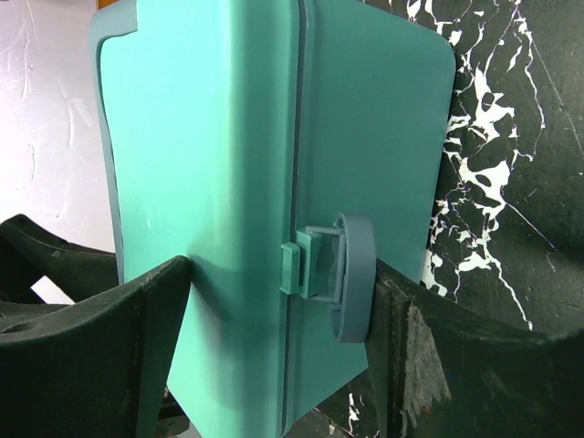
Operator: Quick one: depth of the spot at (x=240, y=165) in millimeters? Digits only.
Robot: 124
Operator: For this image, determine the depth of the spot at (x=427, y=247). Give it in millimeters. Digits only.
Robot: 237
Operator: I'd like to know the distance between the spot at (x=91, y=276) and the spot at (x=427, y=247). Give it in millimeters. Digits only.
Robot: 252
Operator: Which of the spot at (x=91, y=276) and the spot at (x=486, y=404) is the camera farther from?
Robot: spot at (x=91, y=276)
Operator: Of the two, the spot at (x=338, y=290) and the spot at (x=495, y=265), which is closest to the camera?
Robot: spot at (x=338, y=290)
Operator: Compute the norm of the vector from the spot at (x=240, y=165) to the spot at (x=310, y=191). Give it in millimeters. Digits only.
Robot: 32
